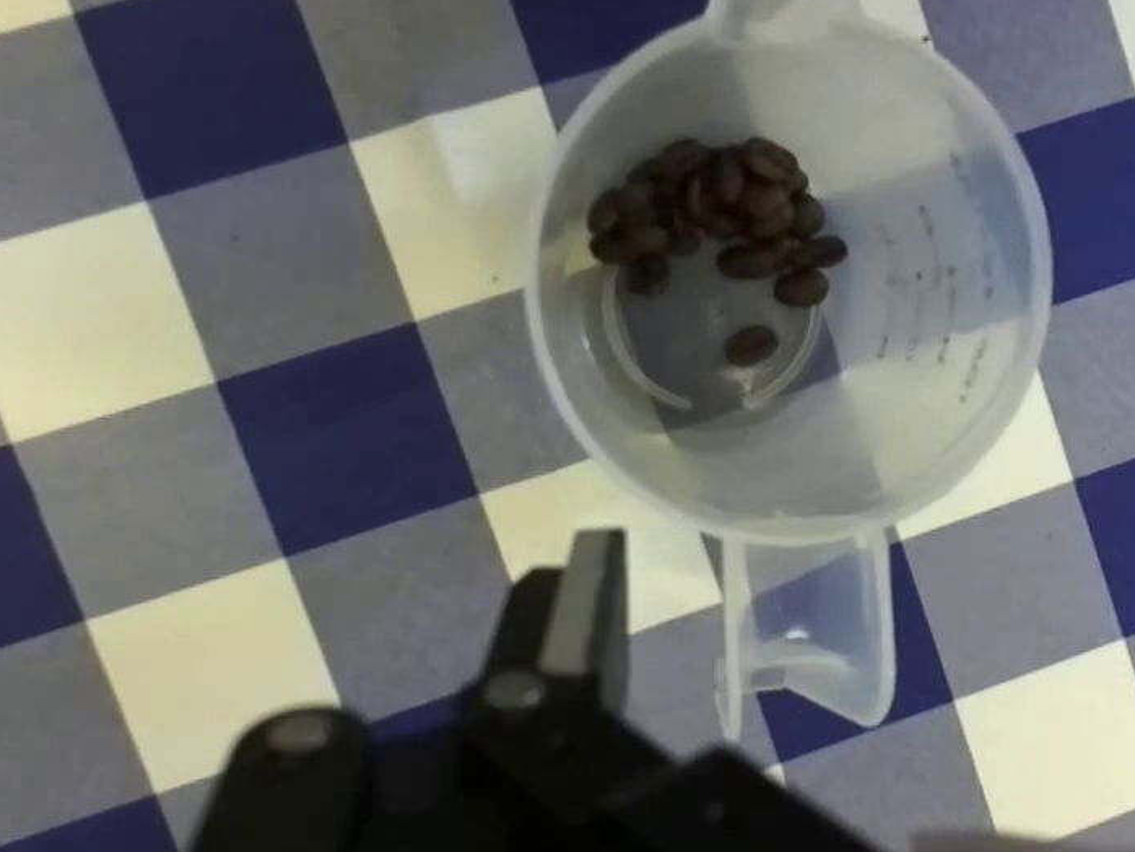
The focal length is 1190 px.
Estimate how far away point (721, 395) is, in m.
0.276
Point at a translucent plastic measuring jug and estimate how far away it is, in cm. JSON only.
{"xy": [792, 451], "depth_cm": 26.8}
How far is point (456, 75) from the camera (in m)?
0.264
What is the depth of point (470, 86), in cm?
26.4
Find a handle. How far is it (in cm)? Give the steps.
Position in the image: (807, 594)
Endpoints: (726, 640), (893, 629)
Size in pixels = √((893 - 726)² + (640 - 629)²) = 167 px
Physical size ≈ 3.9 cm
Depth = focal length × physical size / size in pixels = 1190 × 3.9 / 167 = 27.8 cm
